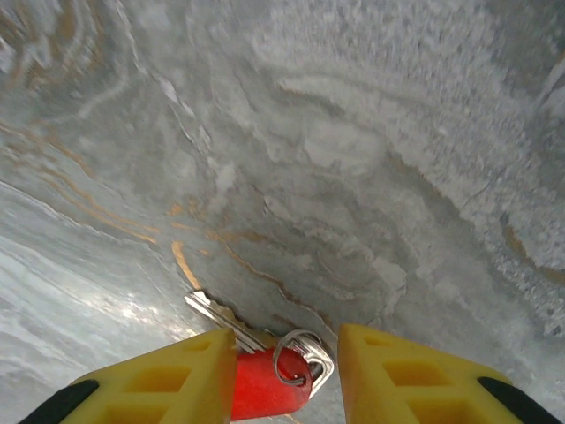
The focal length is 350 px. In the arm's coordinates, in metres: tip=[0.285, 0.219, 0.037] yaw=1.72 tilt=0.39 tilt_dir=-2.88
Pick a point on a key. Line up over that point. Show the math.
Key: at (266, 387)
Going straight down, the gripper lands at: (289, 317)
Offset right in the image: about -0.008 m
Offset up in the image: about -0.019 m
Image right, in the arm's axes = (cos(yaw), sin(yaw)) = (cos(1.72), sin(1.72)) = (-0.149, 0.989)
Image up, in the arm's axes = (-sin(yaw), cos(yaw)) = (-0.989, -0.149)
Move = offset right * image right + offset up * image up = -0.008 * (-0.149, 0.989) + (-0.019) * (-0.989, -0.149) = (0.020, -0.005) m
New position = tip + move = (0.285, 0.219) + (0.020, -0.005) = (0.305, 0.214) m
Distance to move = sqrt(0.020^2 + (-0.005)^2) = 0.021 m
Already lined up (within 0.02 m)? 0.021 >= 0.02, so no
